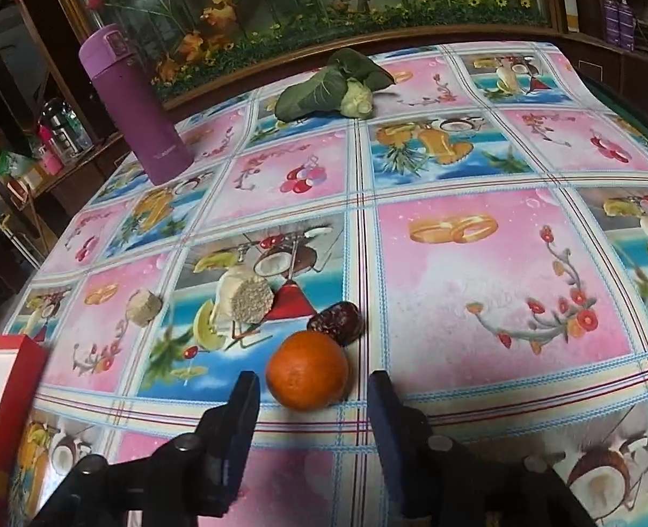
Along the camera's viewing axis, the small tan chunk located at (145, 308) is 19.6 cm out.
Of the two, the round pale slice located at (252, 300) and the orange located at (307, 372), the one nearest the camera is the orange.
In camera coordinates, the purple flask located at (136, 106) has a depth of 31.1 cm.
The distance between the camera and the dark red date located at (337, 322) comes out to 14.1 cm.
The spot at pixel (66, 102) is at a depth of 116.1 cm.
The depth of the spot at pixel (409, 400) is 12.2 cm.
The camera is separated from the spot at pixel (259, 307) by 17.0 cm.
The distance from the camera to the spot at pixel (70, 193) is 125.9 cm.
